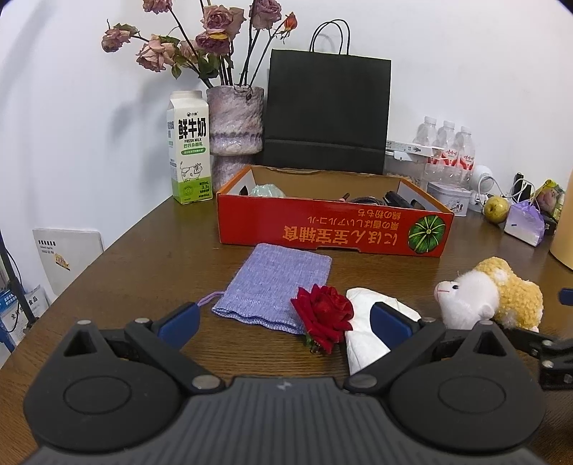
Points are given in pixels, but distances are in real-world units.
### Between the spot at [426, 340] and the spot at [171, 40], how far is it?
approximately 61.9 cm

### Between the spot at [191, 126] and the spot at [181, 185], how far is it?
approximately 12.2 cm

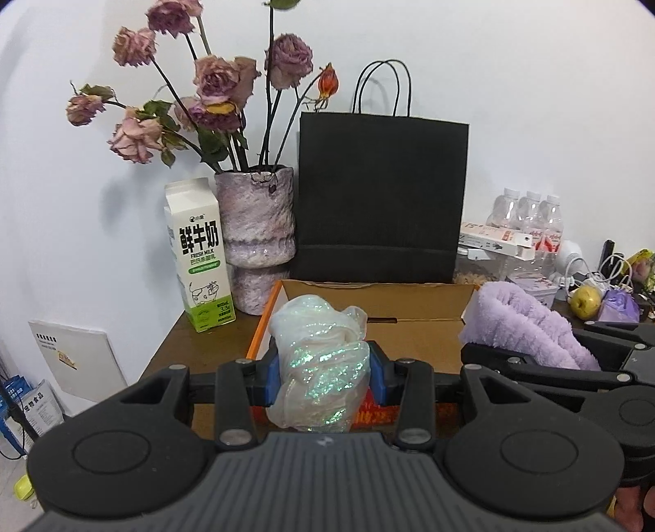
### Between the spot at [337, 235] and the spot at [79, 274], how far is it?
approximately 68.5 cm

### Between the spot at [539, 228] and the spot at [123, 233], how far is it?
approximately 89.9 cm

